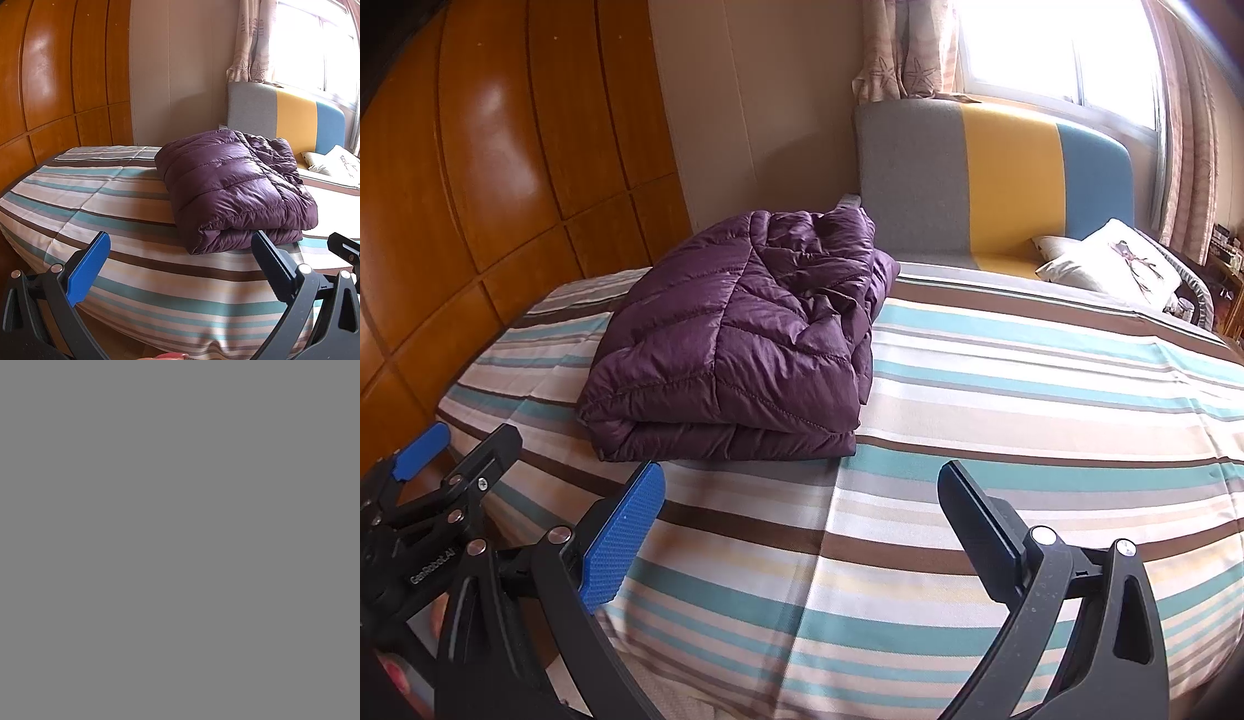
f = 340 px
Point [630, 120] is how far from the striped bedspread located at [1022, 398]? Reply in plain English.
Measured point to point, the striped bedspread located at [1022, 398] and point [630, 120] are 167.0 cm apart.

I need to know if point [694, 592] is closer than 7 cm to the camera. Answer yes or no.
No

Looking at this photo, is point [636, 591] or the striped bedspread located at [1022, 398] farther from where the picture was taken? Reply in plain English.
From the camera's viewpoint, the farther of point [636, 591] and the striped bedspread located at [1022, 398] is the striped bedspread located at [1022, 398].

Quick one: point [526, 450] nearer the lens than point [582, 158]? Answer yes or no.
Yes

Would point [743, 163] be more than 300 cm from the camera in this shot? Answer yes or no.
No

